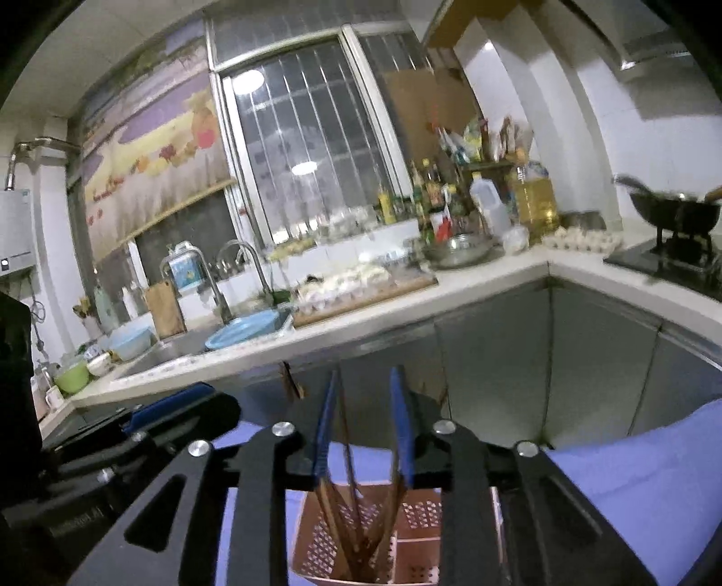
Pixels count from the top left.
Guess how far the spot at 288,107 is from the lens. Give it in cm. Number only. 112.9
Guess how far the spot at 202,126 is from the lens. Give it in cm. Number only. 96.2
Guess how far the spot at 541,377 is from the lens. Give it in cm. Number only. 75.9
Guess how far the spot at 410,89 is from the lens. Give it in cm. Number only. 101.7
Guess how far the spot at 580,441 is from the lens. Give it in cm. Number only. 59.6
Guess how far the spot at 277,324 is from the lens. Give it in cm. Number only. 79.9
